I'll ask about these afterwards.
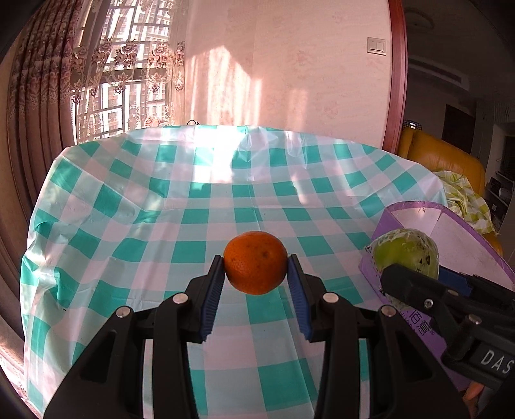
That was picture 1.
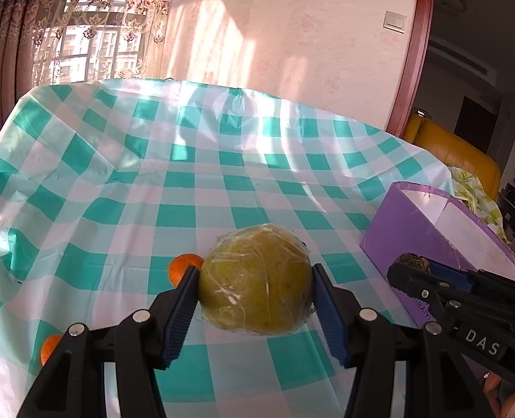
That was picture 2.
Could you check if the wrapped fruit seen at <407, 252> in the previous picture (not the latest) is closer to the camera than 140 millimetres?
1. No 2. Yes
2. Yes

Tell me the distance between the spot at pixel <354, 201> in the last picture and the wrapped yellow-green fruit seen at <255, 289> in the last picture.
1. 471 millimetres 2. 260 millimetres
1. 471 millimetres

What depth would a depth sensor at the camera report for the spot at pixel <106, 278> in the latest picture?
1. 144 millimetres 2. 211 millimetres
2. 211 millimetres

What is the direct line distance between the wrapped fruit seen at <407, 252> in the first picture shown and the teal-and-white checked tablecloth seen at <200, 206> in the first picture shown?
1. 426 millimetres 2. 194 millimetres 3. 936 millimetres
1. 426 millimetres

